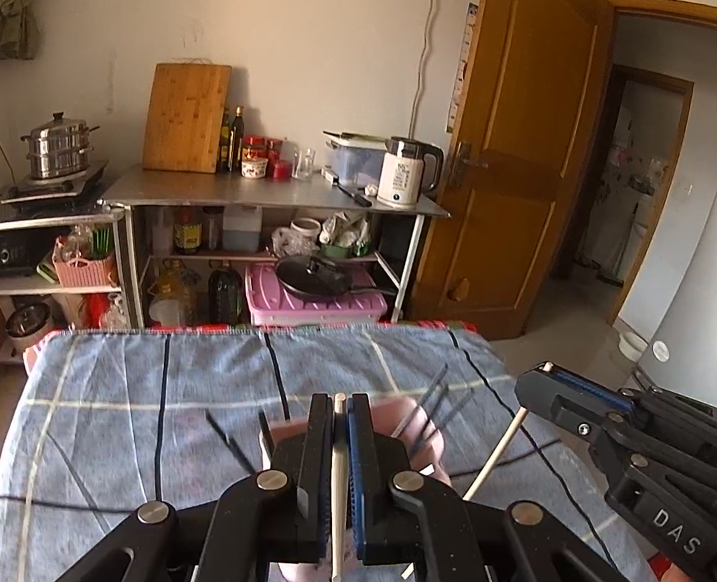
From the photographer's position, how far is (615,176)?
9.443 ft

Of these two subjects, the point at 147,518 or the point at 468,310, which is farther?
the point at 468,310

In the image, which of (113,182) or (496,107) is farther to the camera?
(496,107)

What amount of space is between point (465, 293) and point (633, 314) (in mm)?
1697

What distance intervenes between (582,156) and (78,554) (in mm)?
2113

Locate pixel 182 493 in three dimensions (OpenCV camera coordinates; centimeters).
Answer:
(-18.6, 21.5, 33.4)

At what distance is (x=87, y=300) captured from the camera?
1.290 metres

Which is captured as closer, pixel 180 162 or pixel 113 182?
pixel 113 182

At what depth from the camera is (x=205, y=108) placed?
1.270 m

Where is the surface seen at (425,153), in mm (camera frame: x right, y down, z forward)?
(232, -475, 1251)

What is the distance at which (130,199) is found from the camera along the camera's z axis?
1.007m

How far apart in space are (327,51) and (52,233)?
4.185 feet

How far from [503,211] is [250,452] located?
150.7 cm

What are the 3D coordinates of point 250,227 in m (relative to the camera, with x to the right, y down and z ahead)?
(-0.436, -0.259, 1.493)

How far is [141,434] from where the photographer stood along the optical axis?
0.385m

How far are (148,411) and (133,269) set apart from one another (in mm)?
890

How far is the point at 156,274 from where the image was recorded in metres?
1.429

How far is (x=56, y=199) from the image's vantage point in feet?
2.948

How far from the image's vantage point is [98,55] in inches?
40.87

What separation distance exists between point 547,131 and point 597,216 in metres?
2.104

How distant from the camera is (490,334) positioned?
1969 millimetres

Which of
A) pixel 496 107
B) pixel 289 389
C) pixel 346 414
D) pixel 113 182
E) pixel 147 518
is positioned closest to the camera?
pixel 147 518

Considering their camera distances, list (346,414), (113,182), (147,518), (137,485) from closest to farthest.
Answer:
(147,518), (346,414), (137,485), (113,182)
